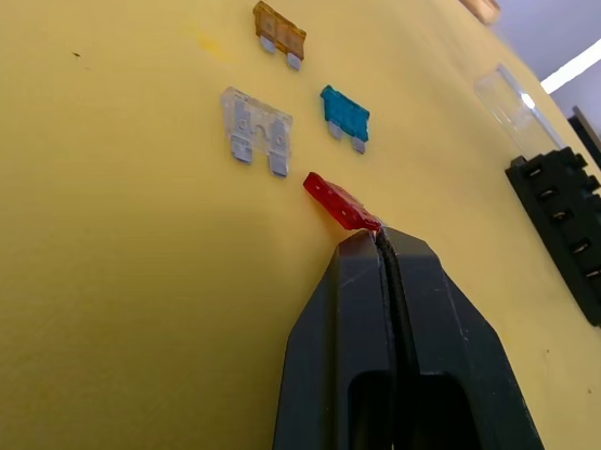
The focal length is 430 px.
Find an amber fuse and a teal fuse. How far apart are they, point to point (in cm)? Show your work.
Amber fuse: at (279, 30), depth ≈ 15.7 cm
Teal fuse: at (344, 115), depth ≈ 15.6 cm
Offset in the image plane ≈ 3.9 cm
Depth offset = 15.7 − 15.6 = 0.1 cm
Distance = √(offset in the image plane² + depth offset²) = √(3.9² + 0.1²) = 3.9 cm
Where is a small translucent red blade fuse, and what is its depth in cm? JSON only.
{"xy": [342, 202], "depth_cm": 11.3}
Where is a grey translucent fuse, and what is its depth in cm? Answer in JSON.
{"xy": [257, 131], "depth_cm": 11.7}
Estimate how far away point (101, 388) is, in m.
0.066
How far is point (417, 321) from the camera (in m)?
0.064
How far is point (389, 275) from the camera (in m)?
0.075
